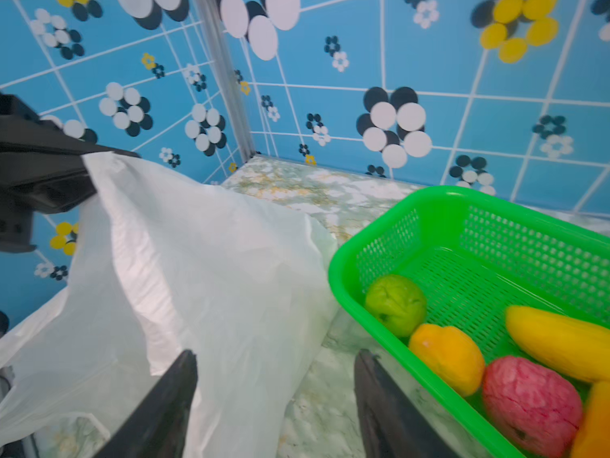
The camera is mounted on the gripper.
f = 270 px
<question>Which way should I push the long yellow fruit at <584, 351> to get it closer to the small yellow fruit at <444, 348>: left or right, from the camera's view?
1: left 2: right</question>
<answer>1</answer>
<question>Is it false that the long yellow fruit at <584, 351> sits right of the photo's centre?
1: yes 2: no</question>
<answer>2</answer>
